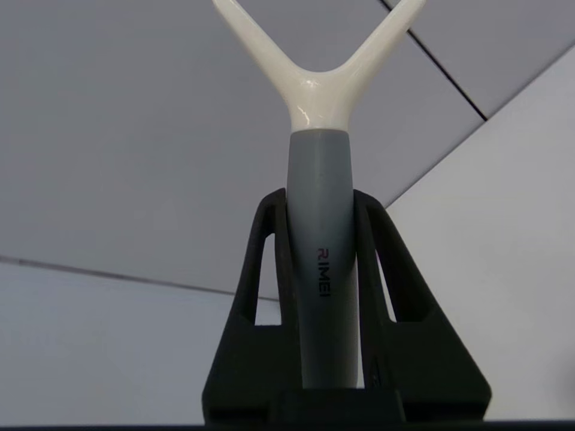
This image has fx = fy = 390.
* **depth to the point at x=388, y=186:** 0.511 meters
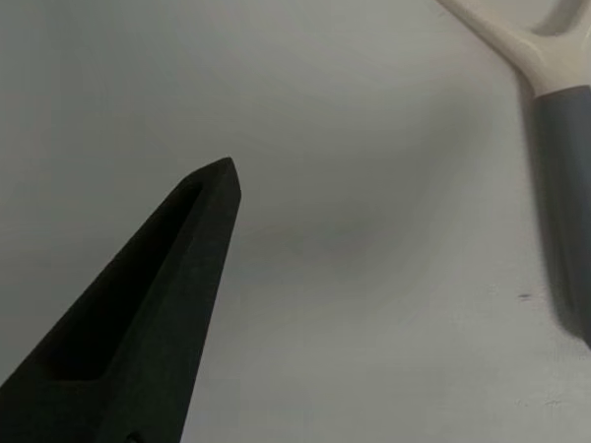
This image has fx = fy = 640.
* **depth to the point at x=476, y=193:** 0.195 meters
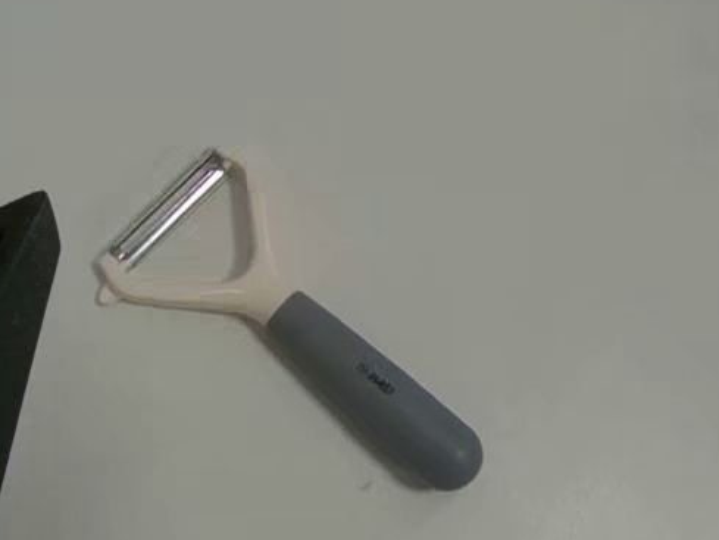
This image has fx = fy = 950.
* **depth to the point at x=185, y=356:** 0.325 meters
